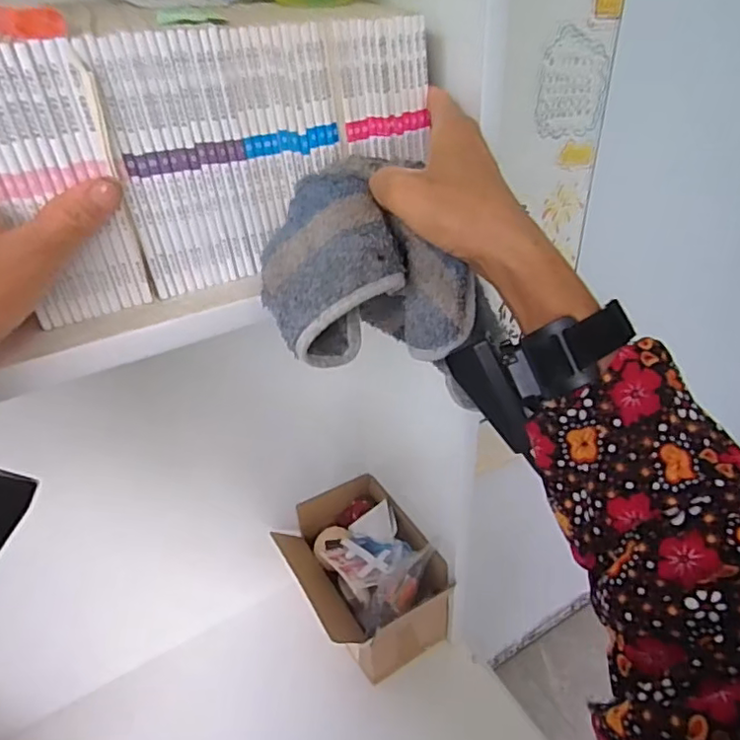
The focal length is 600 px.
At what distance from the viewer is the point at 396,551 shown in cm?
70.3

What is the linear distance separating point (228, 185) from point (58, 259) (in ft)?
0.33

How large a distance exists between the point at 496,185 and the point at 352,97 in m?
0.12

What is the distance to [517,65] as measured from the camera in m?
0.67

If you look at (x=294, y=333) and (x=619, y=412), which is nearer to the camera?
(x=619, y=412)

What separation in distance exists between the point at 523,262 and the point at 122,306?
23.0cm

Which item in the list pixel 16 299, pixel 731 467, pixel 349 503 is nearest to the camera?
pixel 731 467

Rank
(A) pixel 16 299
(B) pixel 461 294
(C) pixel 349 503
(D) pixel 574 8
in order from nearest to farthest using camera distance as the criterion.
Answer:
(A) pixel 16 299 → (B) pixel 461 294 → (D) pixel 574 8 → (C) pixel 349 503

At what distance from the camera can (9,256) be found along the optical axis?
0.29 m

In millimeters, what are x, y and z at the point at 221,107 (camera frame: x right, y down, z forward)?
(-78, -142, 338)

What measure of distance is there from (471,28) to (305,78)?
4.22 inches

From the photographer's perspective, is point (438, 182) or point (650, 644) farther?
point (438, 182)

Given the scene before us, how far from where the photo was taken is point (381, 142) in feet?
1.28

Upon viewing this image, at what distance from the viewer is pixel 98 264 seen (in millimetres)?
348

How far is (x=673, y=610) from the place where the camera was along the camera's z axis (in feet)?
0.80

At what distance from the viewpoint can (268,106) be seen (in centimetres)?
34.9

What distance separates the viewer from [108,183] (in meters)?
0.33

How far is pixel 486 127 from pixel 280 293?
0.18 metres

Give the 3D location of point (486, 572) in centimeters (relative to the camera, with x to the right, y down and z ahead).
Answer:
(30.0, 51.3, 148.2)

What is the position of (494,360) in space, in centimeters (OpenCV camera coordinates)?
(7.0, -0.5, 32.7)

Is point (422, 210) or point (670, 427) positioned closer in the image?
point (670, 427)

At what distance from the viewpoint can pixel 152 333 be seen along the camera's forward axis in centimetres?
35.5

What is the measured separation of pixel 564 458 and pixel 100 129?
0.923 ft
